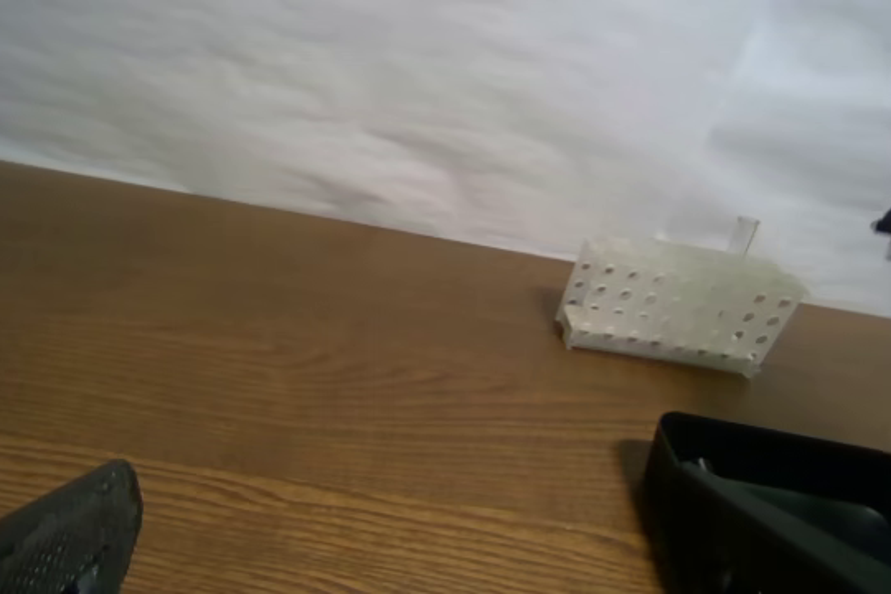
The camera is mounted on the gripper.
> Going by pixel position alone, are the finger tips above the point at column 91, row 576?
yes
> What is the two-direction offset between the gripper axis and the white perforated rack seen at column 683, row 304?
22.6 centimeters to the right and 13.6 centimeters down
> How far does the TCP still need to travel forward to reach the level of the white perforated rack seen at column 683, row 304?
approximately 35.4 centimeters
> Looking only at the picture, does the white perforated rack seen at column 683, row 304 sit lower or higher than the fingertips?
higher
